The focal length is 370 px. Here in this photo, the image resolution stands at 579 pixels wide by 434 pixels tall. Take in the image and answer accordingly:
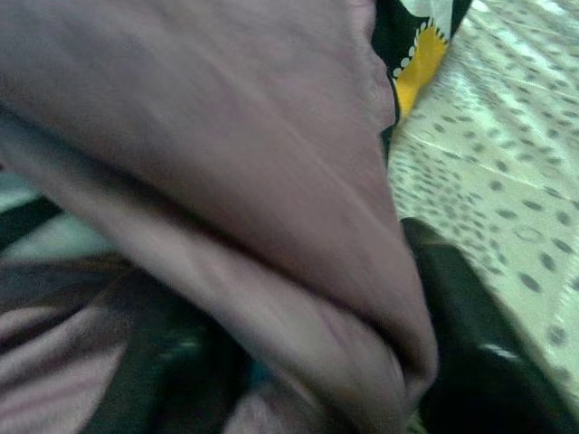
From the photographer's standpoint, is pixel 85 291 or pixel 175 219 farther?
pixel 85 291

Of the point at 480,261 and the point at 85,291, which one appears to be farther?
the point at 480,261

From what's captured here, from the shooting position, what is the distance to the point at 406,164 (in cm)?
16.9

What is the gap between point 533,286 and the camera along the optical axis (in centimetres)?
12.9

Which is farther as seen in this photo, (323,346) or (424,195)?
(424,195)

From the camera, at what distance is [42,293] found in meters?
0.081

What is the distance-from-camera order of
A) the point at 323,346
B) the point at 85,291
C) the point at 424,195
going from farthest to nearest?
the point at 424,195
the point at 85,291
the point at 323,346

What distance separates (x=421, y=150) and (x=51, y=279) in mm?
157

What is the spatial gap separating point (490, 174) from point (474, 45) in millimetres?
141

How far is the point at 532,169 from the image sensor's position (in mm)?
174

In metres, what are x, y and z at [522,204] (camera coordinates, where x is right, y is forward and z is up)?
(0.099, 0.157, 0.004)

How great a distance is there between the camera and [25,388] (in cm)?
7.6

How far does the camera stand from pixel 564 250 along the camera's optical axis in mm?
141

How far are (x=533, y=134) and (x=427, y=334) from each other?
18.4 cm

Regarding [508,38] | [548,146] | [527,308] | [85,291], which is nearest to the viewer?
[85,291]

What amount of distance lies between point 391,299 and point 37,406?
0.073 meters

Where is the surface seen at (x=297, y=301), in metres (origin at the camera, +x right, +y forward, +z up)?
(0.001, 0.056, -0.013)

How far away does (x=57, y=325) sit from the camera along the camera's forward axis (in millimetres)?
80

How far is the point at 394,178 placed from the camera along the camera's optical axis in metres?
0.161

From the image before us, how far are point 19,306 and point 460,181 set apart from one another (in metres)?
0.163

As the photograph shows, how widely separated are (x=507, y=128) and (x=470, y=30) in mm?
126

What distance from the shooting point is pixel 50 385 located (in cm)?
7.6

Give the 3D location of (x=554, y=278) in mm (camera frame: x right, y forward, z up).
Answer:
(94, 132, -23)
